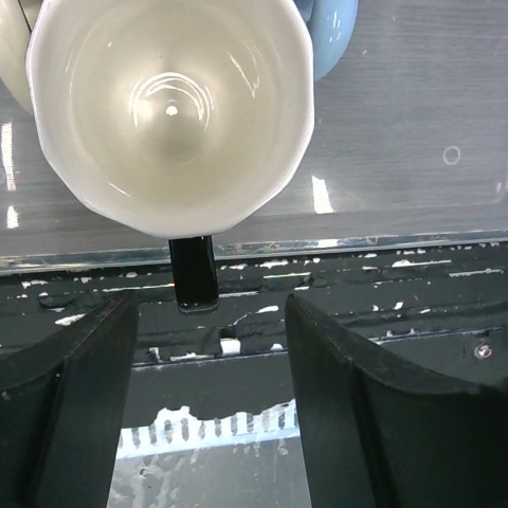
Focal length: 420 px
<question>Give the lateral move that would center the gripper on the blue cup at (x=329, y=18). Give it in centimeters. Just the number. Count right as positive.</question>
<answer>+4.4</answer>
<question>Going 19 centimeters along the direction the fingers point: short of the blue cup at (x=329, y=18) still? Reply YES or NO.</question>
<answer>NO</answer>
